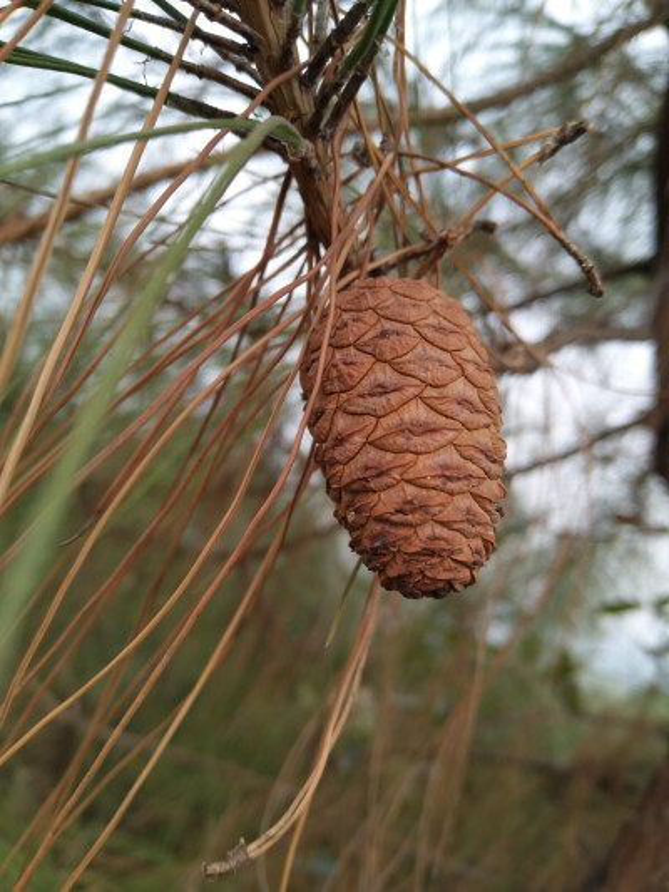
Question: How far do you reckon the point at (387, 392) is from the point at (437, 539)? [centimetres] Round it. Write numbers in words.
Answer: four centimetres

Question: Let me know the depth of the pine cone @ (408, 434). [centimetres] Round it. Write numbers in words.
Answer: thirty-two centimetres

Question: What distance is the point at (350, 404) from the camera at? [centimetres] Round it. Write numbers in words.
Answer: thirty-two centimetres

Question: Less than 70 centimetres from the camera: is that where the point at (395, 446) is?
Answer: yes

Question: Estimate the distance from the camera to the point at (387, 392). [centimetres] Round it. Write numbers in words.
Answer: thirty-two centimetres

Question: Please tell me the depth of the point at (437, 539) as seen from the camera. [centimetres] Round it. Write numbers in words.
Answer: thirty-two centimetres

